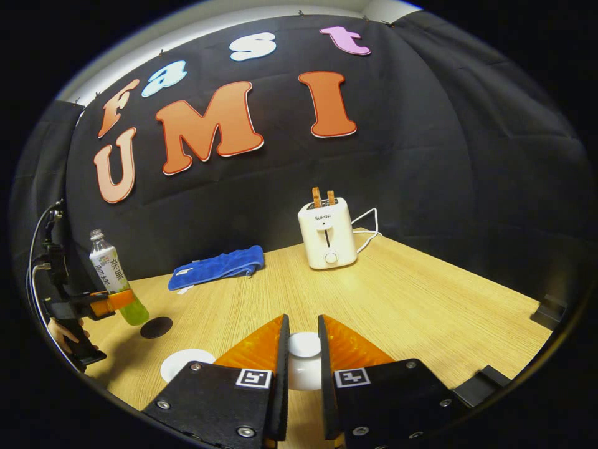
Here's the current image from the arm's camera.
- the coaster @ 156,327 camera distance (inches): 13.1
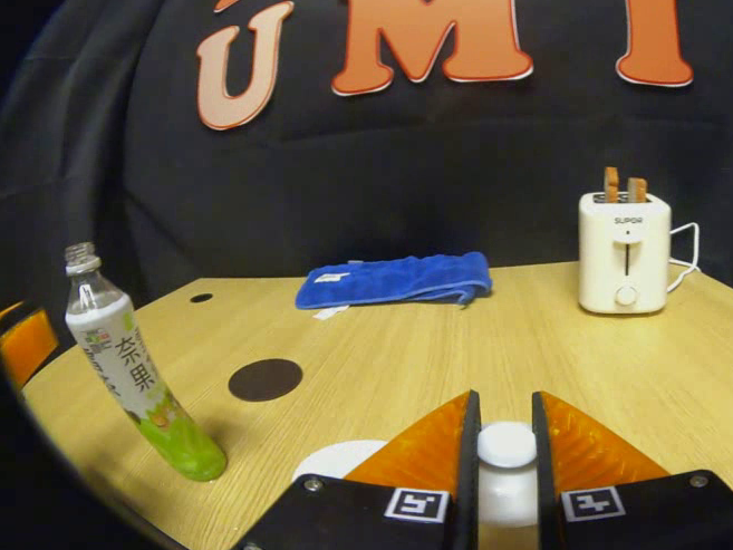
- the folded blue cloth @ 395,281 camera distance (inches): 26.9
